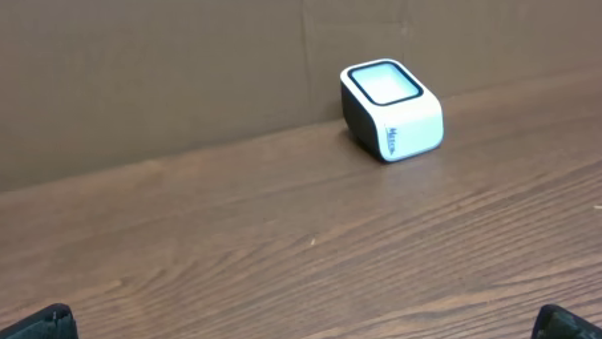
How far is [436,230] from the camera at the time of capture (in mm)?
392

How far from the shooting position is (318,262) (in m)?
0.38

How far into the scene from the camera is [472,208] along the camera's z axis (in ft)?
1.36

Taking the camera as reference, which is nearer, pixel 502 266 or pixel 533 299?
pixel 533 299

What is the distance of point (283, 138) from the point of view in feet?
2.02

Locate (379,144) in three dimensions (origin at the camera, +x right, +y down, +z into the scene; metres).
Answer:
(0.090, -0.029, 0.500)

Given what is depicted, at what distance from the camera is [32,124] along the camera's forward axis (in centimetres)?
57.3

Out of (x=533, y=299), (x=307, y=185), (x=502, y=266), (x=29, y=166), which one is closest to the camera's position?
(x=533, y=299)

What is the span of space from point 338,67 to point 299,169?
185 millimetres

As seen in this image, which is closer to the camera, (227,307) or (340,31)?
(227,307)

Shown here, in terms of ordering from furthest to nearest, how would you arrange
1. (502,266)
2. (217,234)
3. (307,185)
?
(307,185), (217,234), (502,266)

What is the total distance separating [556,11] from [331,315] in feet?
2.01

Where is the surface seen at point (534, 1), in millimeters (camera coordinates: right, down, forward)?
(351, -251, 649)

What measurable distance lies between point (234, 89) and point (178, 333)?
0.37 m

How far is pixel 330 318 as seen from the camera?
319 millimetres

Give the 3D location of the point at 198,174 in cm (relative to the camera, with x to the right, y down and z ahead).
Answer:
(-13.1, 0.7, 55.2)

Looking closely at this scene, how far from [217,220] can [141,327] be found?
5.66 inches

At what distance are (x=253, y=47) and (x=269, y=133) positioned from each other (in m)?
0.12

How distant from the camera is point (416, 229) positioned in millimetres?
398

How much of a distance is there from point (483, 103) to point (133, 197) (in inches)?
19.73

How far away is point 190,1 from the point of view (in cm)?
55.0

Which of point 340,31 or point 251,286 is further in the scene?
point 340,31

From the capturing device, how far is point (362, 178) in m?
0.49
